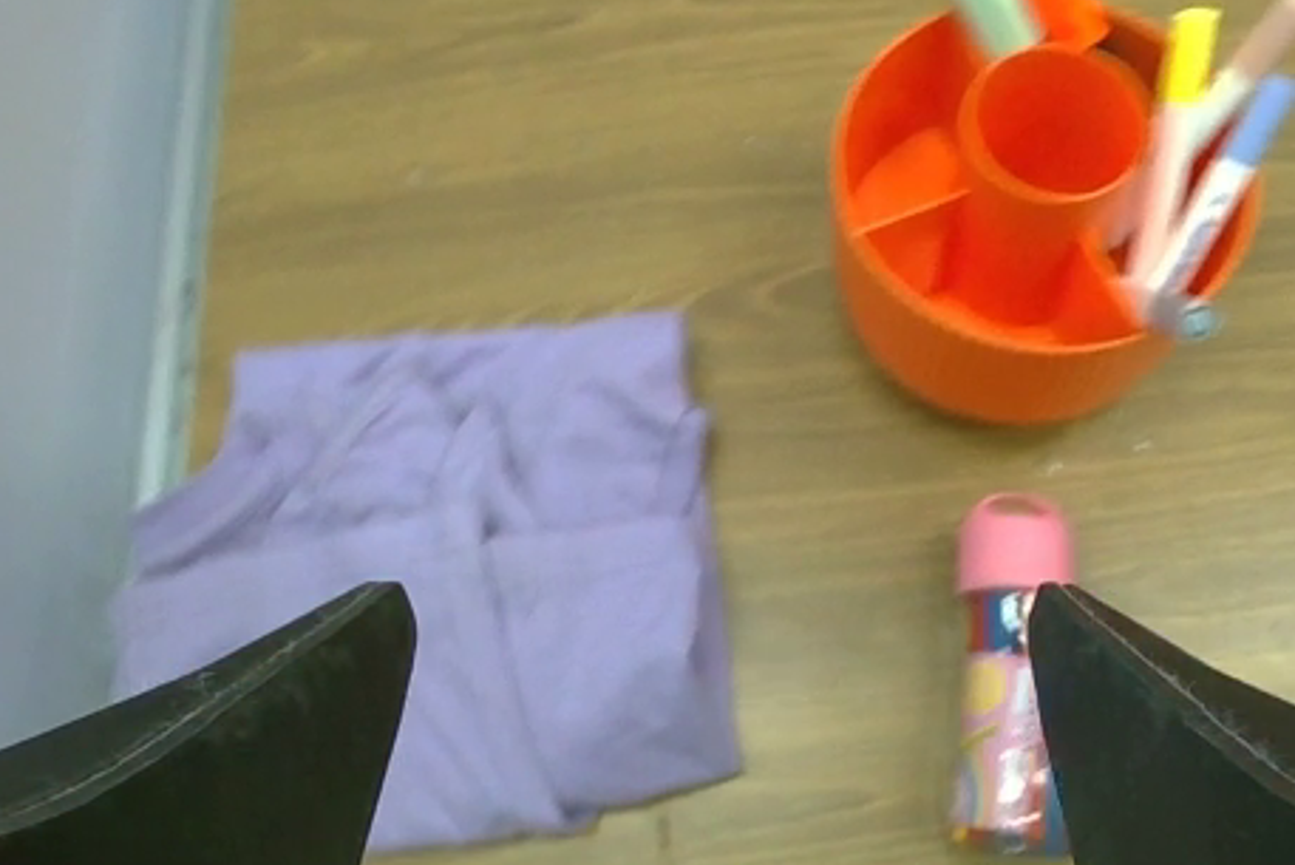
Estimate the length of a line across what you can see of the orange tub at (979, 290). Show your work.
True span ~ 12.7 cm
Edge pixels: (997, 67), (1007, 422)
Span in the image = sqrt((1007 - 997)**2 + (422 - 67)**2) = 355 px
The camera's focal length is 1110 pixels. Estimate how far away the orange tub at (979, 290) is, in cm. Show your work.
Depth = focal length * true span / span in the image = 1110 * 12.7 / 355 = 39.7 cm
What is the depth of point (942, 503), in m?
0.453
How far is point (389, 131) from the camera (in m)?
0.521
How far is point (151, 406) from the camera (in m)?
0.499
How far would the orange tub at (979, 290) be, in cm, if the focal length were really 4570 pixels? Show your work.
Depth = focal length * true span / span in the image = 4570 * 12.7 / 355 = 163.5 cm
